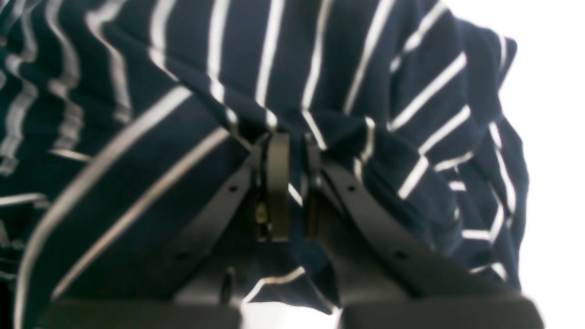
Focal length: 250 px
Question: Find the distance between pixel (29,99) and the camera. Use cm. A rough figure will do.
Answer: 11cm.

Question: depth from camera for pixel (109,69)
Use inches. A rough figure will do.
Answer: 4in.

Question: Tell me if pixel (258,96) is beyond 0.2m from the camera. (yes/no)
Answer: No.

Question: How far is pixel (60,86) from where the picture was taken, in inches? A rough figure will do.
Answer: 4in.

